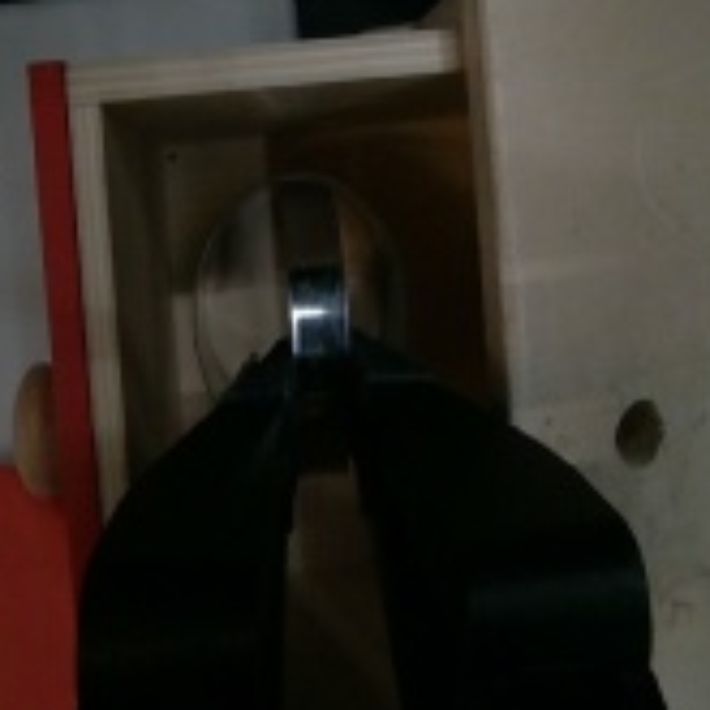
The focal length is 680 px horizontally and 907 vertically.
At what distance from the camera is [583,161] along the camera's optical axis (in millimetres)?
112

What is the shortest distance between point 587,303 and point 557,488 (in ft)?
0.12

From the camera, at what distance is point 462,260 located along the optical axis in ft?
0.69

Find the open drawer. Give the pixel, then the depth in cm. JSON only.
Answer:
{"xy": [182, 191], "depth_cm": 19.0}

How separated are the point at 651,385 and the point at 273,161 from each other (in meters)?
0.12

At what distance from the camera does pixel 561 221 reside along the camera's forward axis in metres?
0.11

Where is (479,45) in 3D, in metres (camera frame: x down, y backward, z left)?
(-0.037, -0.109, -0.020)

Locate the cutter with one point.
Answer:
[316,247]

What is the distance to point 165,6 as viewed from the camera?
0.19m

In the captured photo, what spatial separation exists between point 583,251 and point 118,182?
81mm

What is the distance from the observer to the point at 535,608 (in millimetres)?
75

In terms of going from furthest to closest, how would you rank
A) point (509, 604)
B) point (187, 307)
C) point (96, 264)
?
point (187, 307), point (96, 264), point (509, 604)

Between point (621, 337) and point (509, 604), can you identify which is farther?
point (621, 337)

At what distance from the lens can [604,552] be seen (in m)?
0.08

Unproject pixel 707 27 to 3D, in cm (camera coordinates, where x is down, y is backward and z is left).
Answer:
(-4.0, -11.3, -5.7)

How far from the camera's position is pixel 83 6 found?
0.18 metres

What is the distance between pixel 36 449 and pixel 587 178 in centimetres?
11.9

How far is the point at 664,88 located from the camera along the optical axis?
11.3 cm

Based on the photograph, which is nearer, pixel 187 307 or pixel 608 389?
pixel 608 389
